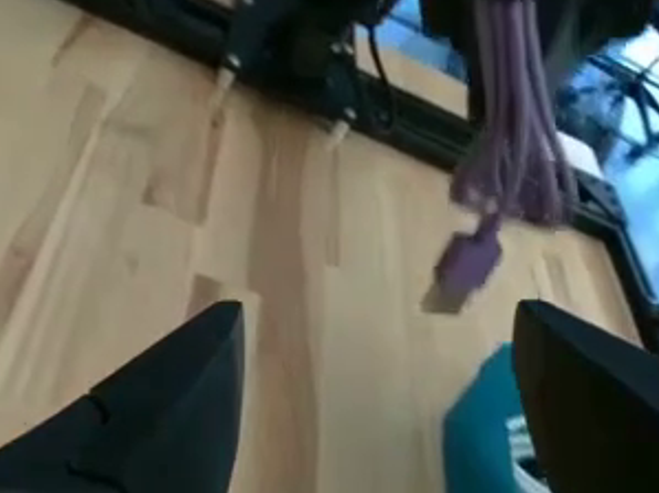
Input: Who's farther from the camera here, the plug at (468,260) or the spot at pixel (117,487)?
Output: the plug at (468,260)
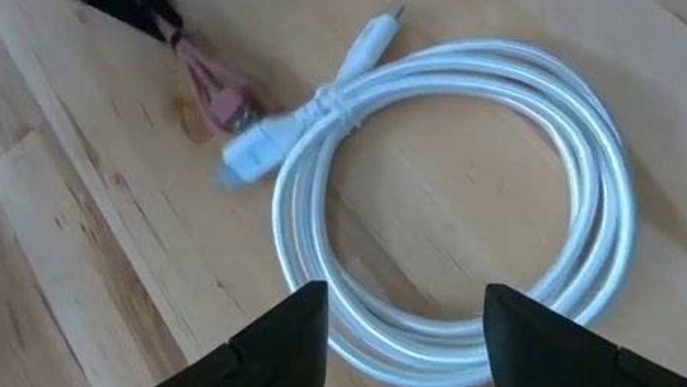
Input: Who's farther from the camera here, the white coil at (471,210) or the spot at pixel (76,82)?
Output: the spot at pixel (76,82)
